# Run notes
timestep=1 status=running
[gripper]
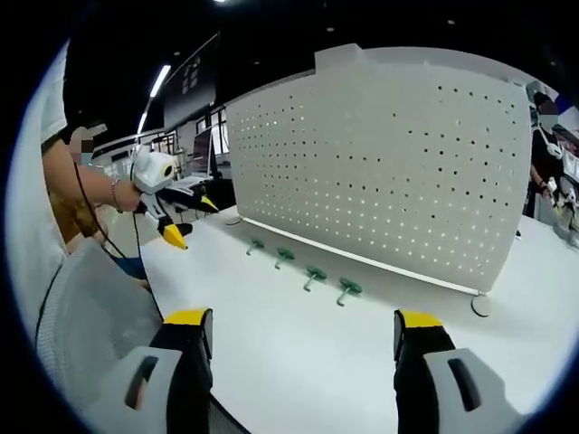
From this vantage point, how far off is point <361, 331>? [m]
Around 0.227 m.

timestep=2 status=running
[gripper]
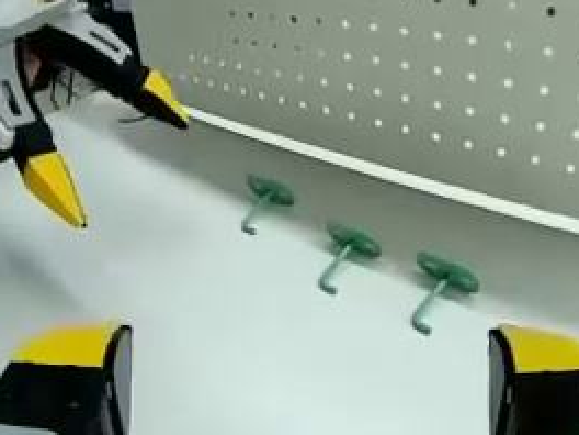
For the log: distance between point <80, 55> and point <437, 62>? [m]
Just about 0.256 m.

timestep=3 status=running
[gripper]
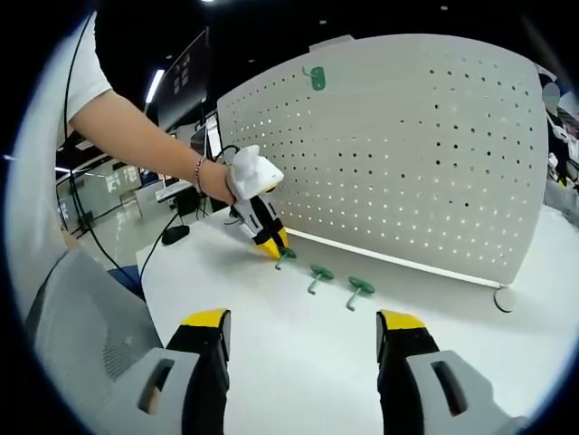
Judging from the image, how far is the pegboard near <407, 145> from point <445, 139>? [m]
Just about 0.058 m.

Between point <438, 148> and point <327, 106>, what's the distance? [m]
That's roughly 0.183 m.

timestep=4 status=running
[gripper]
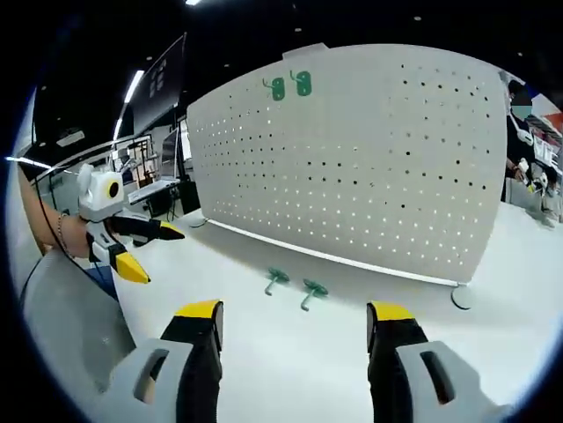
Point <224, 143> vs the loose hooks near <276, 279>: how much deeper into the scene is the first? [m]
0.081 m, approximately.

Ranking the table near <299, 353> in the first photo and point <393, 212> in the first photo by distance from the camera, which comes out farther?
That's point <393, 212> in the first photo.

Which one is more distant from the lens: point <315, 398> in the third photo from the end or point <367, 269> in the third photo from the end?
The farther one is point <367, 269> in the third photo from the end.

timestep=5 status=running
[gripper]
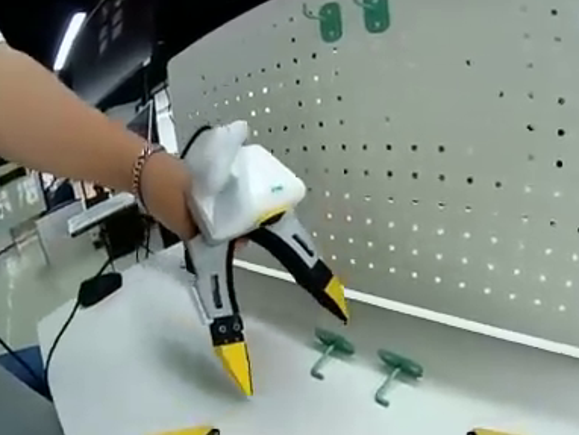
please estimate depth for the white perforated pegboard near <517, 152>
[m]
It's 0.208 m away.

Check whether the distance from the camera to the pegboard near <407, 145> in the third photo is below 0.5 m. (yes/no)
Yes

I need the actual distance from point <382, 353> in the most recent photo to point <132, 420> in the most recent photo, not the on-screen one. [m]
0.246 m

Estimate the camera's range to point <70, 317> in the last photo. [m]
0.451 m or so.

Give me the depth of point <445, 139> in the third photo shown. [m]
Around 0.180 m.

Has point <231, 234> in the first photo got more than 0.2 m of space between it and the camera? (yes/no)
Yes

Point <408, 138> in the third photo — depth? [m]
It's roughly 0.215 m from the lens.

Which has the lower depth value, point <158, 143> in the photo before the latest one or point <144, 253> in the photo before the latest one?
That would be point <144, 253> in the photo before the latest one.

